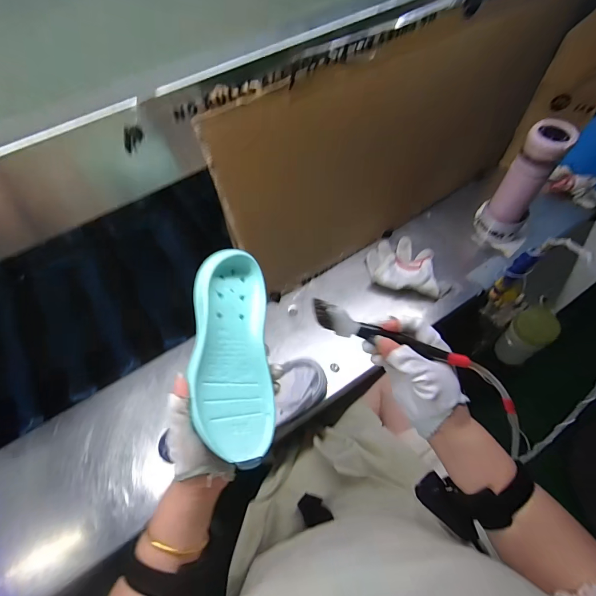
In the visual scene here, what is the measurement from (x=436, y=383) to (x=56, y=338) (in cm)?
72.3

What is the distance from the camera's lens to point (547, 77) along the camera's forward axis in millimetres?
634

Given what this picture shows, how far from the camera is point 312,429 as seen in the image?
64.2 centimetres

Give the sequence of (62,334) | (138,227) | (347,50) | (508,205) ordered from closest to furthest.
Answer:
(347,50)
(508,205)
(62,334)
(138,227)

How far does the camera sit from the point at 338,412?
0.638 m

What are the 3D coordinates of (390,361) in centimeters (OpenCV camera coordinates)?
(9.1, 6.2, 34.1)

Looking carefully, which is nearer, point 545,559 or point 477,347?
point 545,559

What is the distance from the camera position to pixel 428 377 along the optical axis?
32.8cm

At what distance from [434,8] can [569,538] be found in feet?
1.868

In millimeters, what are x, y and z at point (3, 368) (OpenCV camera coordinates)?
(-582, 140, 686)

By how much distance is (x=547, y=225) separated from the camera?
77.0 cm

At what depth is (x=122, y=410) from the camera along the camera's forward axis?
584mm

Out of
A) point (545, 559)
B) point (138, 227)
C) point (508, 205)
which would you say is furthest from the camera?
point (138, 227)

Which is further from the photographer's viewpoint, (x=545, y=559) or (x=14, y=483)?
(x=14, y=483)

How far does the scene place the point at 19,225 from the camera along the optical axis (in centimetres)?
57.6

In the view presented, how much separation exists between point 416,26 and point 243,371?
0.452m

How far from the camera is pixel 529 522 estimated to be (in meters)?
0.316

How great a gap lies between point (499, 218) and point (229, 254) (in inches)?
21.77

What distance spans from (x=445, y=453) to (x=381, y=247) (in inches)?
17.41

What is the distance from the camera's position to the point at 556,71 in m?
0.624

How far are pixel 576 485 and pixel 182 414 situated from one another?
1.511m

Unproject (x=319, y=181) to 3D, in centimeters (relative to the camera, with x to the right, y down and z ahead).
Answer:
(3.9, -21.4, 63.5)

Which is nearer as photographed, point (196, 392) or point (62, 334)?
point (196, 392)
